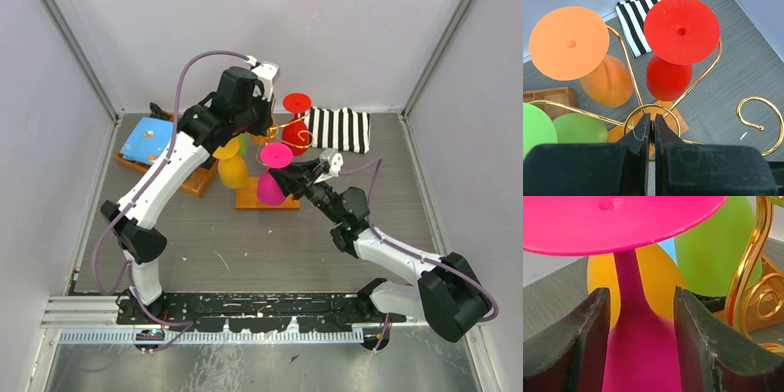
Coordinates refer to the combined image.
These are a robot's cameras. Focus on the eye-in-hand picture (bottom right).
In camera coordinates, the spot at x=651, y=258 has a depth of 10.3 in.
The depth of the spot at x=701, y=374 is 3.1 in.
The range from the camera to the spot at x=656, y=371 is 5.6 in.
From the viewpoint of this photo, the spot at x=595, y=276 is 10.7 in away.
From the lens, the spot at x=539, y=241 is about 3.9 in away.
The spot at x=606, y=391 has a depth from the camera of 5.6 in.
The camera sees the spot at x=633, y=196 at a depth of 4.7 in.
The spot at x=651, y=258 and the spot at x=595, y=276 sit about 1.8 in from each other.
